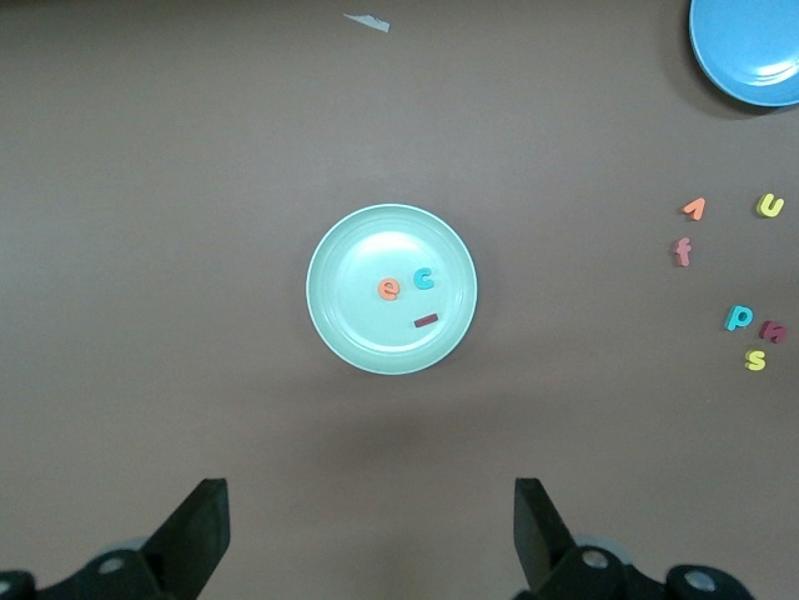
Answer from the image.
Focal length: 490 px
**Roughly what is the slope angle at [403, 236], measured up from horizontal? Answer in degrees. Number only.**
6

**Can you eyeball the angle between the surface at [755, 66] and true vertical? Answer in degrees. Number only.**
89

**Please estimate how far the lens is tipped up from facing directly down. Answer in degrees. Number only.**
5

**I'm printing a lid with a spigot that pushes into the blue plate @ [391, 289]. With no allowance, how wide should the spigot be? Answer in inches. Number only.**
7

